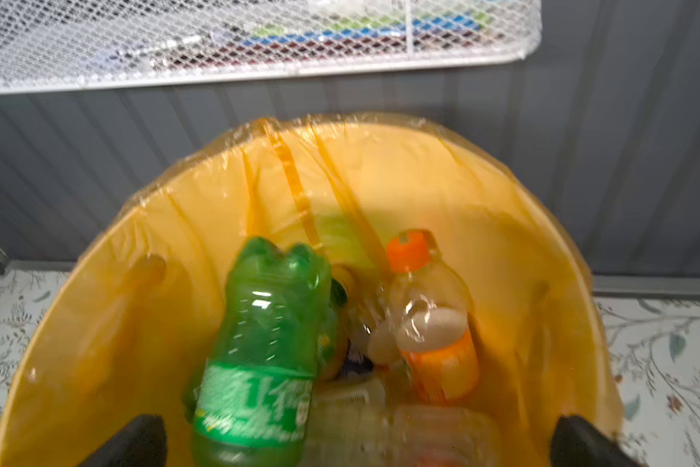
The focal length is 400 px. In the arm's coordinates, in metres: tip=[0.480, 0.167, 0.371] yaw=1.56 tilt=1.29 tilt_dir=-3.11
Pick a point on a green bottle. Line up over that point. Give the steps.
Green bottle: at (260, 356)
Spot straight below the gripper: below the picture
Offset right in the picture ≈ -0.052 m
Offset up in the picture ≈ 0.055 m
Picture right, in the arm's axes = (cos(yaw), sin(yaw)) = (cos(1.56), sin(1.56)) = (0.011, 1.000)
Picture up, in the arm's axes = (-sin(yaw), cos(yaw)) = (-1.000, 0.011)
Move = offset right × picture right + offset up × picture up = -0.052 × (0.011, 1.000) + 0.055 × (-1.000, 0.011) = (-0.056, -0.051) m
New position = tip + move = (0.480, 0.167) + (-0.056, -0.051) = (0.424, 0.116) m
Length of the move = √((-0.056)² + (-0.051)²) = 0.076 m
Lined up to begin with (within 0.02 m)? 0.076 ≥ 0.02, so no
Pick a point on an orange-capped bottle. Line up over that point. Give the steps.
Orange-capped bottle: at (431, 332)
Spot straight below the gripper: below the picture
Offset right in the picture ≈ 0.033 m
Offset up in the picture ≈ 0.112 m
Picture right, in the arm's axes = (cos(yaw), sin(yaw)) = (cos(1.56), sin(1.56)) = (0.011, 1.000)
Picture up, in the arm's axes = (-sin(yaw), cos(yaw)) = (-1.000, 0.011)
Move = offset right × picture right + offset up × picture up = 0.033 × (0.011, 1.000) + 0.112 × (-1.000, 0.011) = (-0.112, 0.034) m
New position = tip + move = (0.480, 0.167) + (-0.112, 0.034) = (0.368, 0.201) m
Length of the move = √((-0.112)² + 0.034²) = 0.117 m
Lined up to begin with (within 0.02 m)? 0.117 ≥ 0.02, so no
